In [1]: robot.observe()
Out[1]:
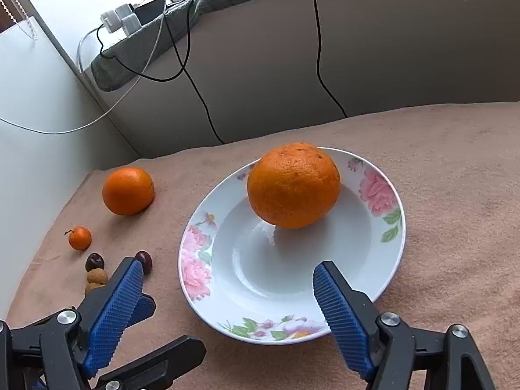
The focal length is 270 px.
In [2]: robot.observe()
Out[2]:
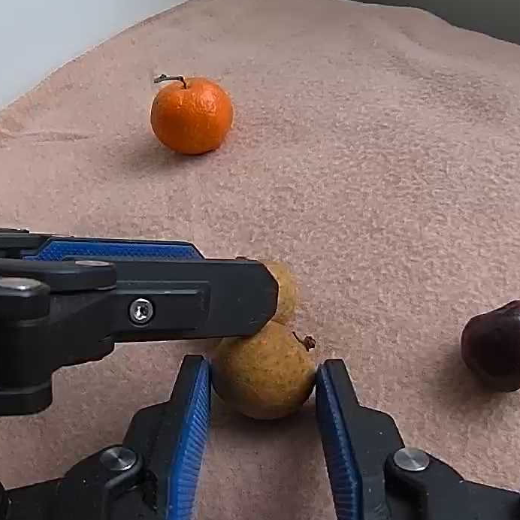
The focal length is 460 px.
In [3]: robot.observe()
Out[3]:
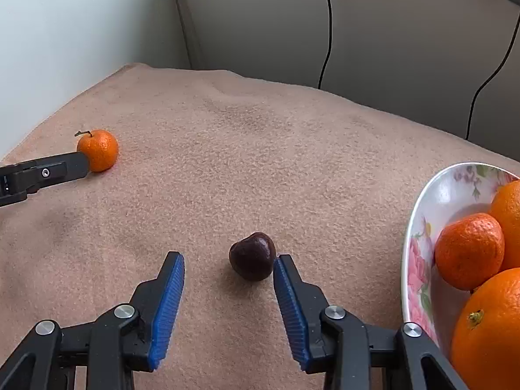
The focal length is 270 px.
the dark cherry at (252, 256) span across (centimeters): 2.4
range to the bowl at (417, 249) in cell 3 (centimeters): 10.2
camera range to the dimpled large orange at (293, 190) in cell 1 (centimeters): 17.9
